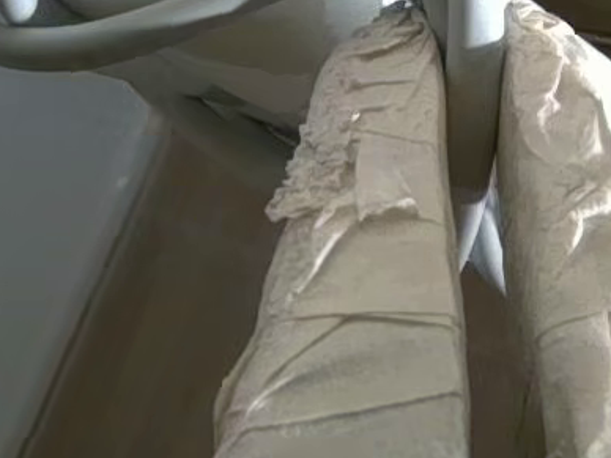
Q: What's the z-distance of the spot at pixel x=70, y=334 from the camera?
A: ~110.9 centimeters
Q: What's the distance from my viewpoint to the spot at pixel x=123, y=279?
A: ~112.4 centimeters
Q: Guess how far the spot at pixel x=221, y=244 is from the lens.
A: ~112.0 centimeters
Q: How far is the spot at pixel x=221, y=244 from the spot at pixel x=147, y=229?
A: ~8.5 centimeters
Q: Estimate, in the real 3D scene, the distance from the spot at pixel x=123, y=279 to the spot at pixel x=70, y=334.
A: ~7.8 centimeters
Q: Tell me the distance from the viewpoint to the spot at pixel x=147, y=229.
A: ~113.7 centimeters
